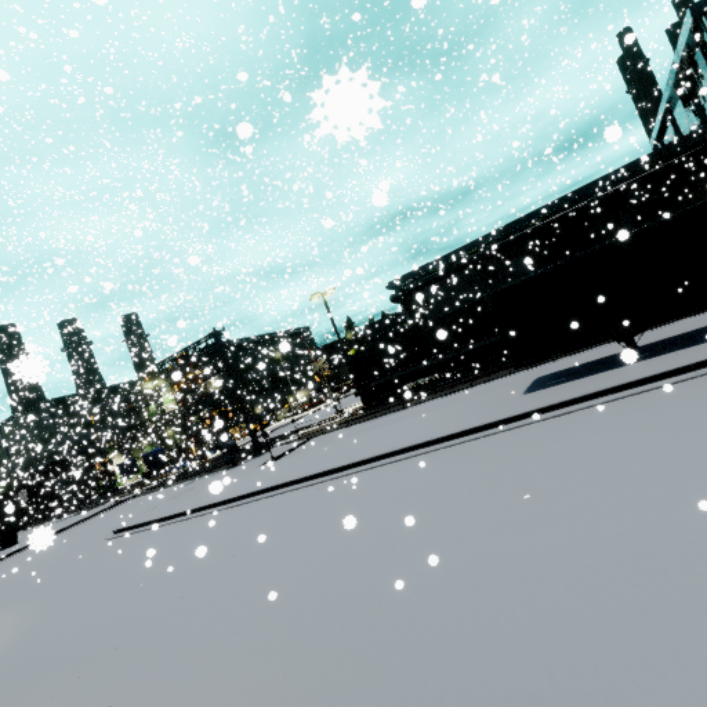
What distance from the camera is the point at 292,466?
19806 mm

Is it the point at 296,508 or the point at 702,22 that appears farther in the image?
the point at 702,22

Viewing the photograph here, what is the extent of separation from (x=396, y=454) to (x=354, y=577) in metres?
7.13

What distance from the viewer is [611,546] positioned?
5.20 metres

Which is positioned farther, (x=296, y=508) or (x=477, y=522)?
(x=296, y=508)

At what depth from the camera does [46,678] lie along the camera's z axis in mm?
8547

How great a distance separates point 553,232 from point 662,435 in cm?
3659

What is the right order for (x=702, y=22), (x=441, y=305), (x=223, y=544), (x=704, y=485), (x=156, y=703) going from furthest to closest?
(x=441, y=305) > (x=702, y=22) > (x=223, y=544) > (x=156, y=703) > (x=704, y=485)

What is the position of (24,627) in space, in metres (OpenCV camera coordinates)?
(-8.65, 7.22, 12.64)

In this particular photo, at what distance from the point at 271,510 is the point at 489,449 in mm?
7248

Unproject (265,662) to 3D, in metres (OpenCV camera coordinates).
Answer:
(-1.10, 3.96, 5.97)

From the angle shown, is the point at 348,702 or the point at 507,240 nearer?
the point at 348,702

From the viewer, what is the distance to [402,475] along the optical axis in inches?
474

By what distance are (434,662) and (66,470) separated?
7250cm

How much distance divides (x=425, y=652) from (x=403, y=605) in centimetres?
108

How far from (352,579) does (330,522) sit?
340 centimetres

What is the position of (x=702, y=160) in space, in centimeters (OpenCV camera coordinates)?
(2788, -1535, 3285)

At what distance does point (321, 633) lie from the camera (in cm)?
609

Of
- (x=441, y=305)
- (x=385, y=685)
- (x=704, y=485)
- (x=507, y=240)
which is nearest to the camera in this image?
(x=385, y=685)

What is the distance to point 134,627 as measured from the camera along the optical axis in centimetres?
920

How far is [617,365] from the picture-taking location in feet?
43.5

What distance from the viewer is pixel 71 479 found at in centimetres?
6193

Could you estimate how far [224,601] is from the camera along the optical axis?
8.59 m
